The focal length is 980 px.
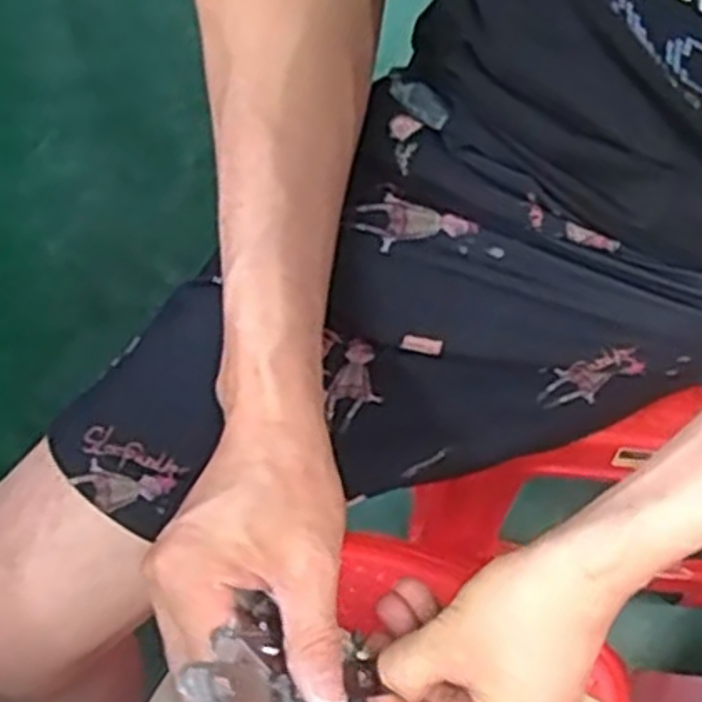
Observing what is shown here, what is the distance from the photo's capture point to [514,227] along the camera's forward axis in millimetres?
490

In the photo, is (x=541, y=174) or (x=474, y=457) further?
(x=474, y=457)

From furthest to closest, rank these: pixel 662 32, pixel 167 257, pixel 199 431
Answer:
pixel 167 257 → pixel 199 431 → pixel 662 32

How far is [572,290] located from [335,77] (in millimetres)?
155

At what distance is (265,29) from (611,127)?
15.5cm

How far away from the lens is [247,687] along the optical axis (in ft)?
1.279

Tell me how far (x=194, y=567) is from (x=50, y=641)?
0.588ft

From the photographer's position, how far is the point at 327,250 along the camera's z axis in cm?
46.7

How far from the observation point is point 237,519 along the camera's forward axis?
407 millimetres

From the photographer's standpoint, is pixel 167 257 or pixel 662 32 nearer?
pixel 662 32

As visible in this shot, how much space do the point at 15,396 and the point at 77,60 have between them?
0.461m

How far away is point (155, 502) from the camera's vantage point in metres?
0.527

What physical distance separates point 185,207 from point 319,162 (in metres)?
0.750

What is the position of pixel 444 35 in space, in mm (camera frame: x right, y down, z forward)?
(49, -156, 516)

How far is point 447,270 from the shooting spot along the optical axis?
511mm

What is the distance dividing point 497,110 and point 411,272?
88mm

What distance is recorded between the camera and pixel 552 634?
397 mm

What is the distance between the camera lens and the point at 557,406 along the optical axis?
1.819 feet

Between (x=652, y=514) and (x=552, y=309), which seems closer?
(x=652, y=514)

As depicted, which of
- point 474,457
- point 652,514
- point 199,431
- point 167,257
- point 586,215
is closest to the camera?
point 652,514

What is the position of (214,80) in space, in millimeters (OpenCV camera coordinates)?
(-57, -115, 453)

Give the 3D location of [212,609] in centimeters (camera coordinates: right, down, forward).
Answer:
(-5.6, 10.5, 39.6)

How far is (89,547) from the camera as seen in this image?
53.1 cm
